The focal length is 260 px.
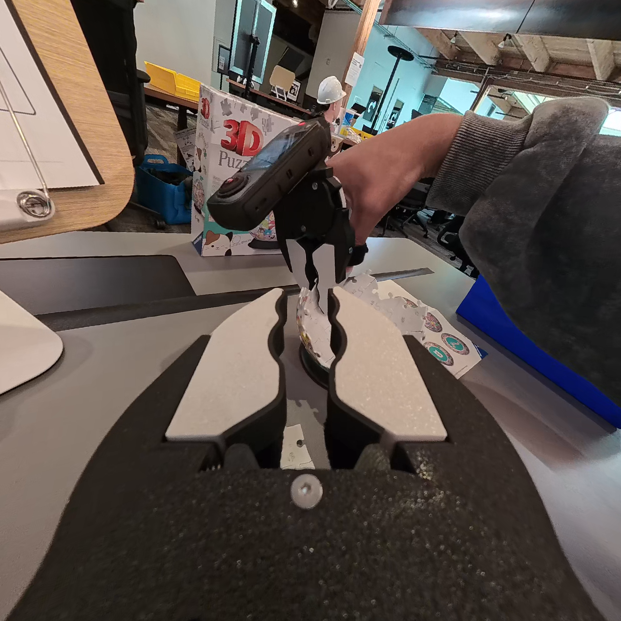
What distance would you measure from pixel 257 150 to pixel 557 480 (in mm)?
489

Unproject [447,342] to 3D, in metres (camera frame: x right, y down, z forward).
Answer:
(0.212, 0.050, 0.402)

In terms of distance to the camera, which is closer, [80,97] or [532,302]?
[80,97]

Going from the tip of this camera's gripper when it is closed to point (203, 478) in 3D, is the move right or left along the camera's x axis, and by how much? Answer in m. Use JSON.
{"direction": "left", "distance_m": 0.020}

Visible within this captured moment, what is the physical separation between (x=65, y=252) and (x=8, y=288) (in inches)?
2.96

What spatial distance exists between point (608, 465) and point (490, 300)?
0.808 feet

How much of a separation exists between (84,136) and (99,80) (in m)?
0.041

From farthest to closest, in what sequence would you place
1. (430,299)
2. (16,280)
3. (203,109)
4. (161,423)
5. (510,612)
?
1. (430,299)
2. (203,109)
3. (16,280)
4. (161,423)
5. (510,612)

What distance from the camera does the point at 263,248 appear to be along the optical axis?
0.429 metres

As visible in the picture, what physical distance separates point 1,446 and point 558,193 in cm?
39.5

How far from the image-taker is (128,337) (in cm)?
23.6

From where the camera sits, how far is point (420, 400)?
71mm

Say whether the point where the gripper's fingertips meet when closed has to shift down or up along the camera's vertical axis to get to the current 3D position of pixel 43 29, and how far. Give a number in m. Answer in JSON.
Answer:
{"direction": "up", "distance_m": 0.142}

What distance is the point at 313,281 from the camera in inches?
11.41

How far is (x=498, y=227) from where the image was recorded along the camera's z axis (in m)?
0.208

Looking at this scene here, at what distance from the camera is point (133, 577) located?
39 mm

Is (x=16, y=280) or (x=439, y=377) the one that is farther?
(x=16, y=280)

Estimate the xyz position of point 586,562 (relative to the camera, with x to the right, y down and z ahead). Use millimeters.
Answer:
(219, 200, 207)

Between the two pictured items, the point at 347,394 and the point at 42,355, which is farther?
the point at 42,355

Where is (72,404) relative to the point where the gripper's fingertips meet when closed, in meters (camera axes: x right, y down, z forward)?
(-0.165, 0.075, 0.038)

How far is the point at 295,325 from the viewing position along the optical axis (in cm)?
32.3

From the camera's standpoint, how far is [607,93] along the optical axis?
4.726 m

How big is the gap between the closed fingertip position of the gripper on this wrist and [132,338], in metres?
0.189

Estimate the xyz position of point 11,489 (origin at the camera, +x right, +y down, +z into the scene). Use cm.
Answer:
(-16.2, 9.7, 14.1)

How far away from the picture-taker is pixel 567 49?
4594 mm

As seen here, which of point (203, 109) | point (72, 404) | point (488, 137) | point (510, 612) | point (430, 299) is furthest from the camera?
point (430, 299)

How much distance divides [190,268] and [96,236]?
0.407ft
